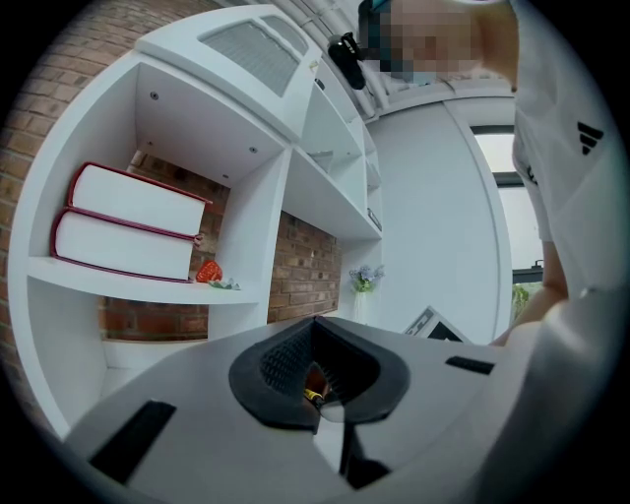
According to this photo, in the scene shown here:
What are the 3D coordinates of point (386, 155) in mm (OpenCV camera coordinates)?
(675, -833, 1139)

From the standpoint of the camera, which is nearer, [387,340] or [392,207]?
[387,340]

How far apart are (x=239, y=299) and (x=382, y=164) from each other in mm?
1449

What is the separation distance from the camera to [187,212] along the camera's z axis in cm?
14.6

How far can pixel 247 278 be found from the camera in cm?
20.6

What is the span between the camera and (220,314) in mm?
251

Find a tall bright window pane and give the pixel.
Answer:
(522, 228)

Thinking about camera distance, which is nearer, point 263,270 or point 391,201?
point 263,270

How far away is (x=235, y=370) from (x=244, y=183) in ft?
1.090

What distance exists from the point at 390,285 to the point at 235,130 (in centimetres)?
85.5

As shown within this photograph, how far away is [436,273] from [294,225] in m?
0.838

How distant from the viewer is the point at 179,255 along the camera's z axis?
0.454 feet

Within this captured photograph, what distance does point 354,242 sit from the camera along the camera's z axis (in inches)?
33.90

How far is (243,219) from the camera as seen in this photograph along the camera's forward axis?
253 mm

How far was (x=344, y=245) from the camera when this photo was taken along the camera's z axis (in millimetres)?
902

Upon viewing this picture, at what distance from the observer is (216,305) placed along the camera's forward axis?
0.896 ft

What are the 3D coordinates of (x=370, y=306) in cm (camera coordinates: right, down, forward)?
(31.2, 32.0, 72.8)

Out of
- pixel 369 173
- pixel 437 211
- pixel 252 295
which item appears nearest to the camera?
pixel 252 295
